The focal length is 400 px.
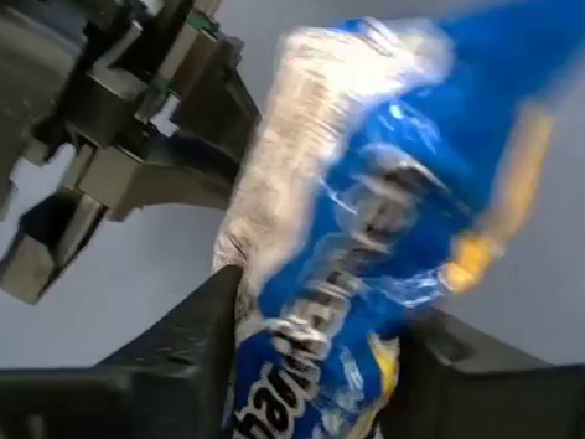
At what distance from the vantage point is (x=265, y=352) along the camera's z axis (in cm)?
7.8

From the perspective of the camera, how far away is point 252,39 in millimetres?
213

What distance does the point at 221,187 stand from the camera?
0.15 metres

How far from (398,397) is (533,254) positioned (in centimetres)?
7.3

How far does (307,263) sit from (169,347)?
2.9cm

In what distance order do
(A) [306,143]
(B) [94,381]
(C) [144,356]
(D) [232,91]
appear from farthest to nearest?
(D) [232,91], (A) [306,143], (C) [144,356], (B) [94,381]

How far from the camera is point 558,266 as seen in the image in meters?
0.12

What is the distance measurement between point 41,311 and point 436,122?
0.984 ft

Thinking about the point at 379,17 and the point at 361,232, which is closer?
the point at 361,232

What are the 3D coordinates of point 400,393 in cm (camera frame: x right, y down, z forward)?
(2.0, 3.3, 7.8)

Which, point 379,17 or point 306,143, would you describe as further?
point 379,17

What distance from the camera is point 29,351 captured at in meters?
0.27

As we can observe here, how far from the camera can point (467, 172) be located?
2.71 inches

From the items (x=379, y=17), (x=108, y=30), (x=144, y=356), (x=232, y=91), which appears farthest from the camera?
(x=379, y=17)

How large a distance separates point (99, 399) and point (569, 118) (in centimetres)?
14.5

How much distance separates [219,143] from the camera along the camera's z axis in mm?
141

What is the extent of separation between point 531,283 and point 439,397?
7.6cm

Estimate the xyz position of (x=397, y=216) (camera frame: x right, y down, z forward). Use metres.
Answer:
(0.018, -0.001, 0.072)

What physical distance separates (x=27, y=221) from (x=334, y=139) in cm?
12.2

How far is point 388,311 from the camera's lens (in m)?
0.07

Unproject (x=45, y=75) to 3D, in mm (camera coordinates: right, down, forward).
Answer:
(-55, -32, 85)

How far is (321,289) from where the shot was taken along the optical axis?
7.5 cm

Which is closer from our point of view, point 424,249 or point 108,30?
point 424,249
